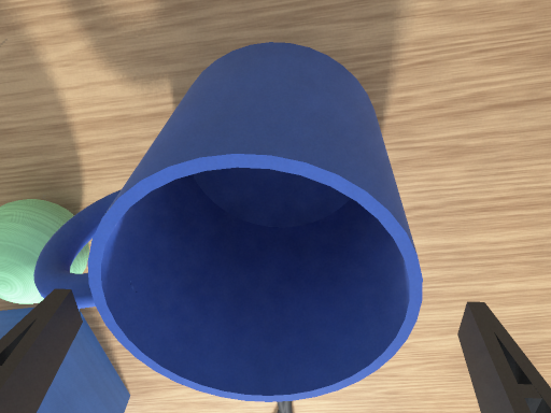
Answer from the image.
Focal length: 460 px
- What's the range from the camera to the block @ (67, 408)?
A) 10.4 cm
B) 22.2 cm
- B
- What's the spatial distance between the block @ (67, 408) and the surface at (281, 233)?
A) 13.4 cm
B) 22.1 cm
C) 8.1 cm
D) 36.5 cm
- A
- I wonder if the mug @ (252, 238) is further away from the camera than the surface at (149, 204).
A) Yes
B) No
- A
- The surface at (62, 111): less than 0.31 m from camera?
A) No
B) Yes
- B
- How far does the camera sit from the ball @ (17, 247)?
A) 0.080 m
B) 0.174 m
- B
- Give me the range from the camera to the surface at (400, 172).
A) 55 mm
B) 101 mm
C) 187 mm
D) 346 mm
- C
